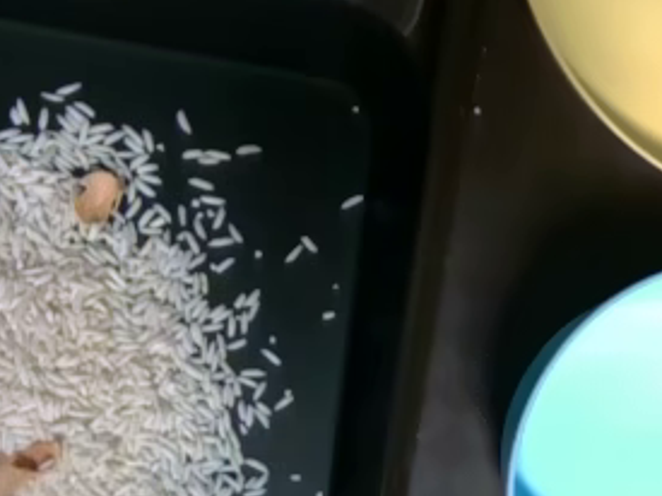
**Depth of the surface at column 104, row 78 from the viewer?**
The depth is 0.231 m.

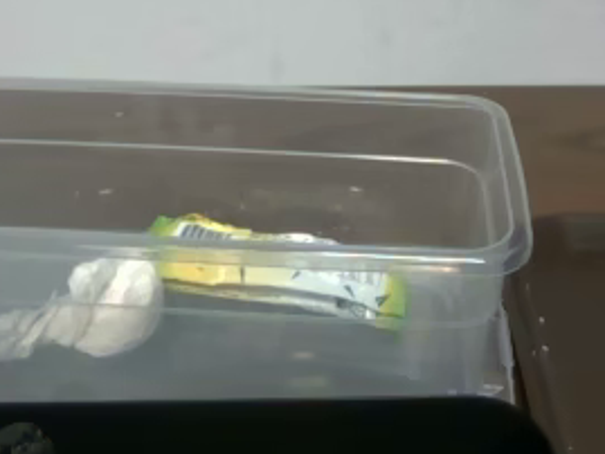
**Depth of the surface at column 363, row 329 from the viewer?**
The depth is 0.263 m.

